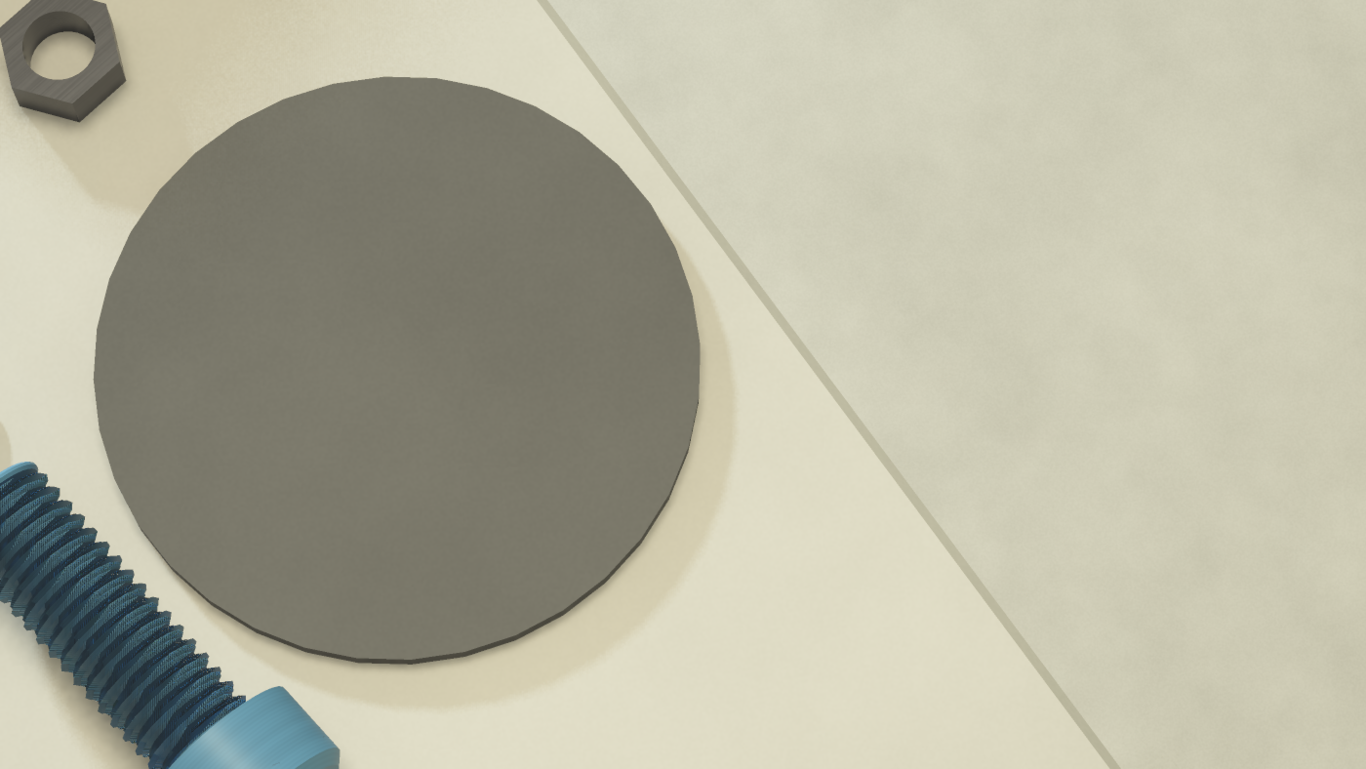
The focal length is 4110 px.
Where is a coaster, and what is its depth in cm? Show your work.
Position in the image: (397, 370)
Endpoints: (95, 362), (699, 378)
Apparent size = sqrt((699 - 95)^2 + (378 - 362)^2) = 604 px
Physical size ≈ 10.4 cm
Depth = focal length * physical size / apparent size = 4110 * 10.4 / 604 = 70.8 cm
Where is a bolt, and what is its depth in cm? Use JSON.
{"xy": [136, 646], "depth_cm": 67.5}
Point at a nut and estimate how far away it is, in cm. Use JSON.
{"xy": [76, 88], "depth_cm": 71.5}
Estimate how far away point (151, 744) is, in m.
0.676
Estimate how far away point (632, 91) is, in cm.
138.4
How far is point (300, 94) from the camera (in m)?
0.722
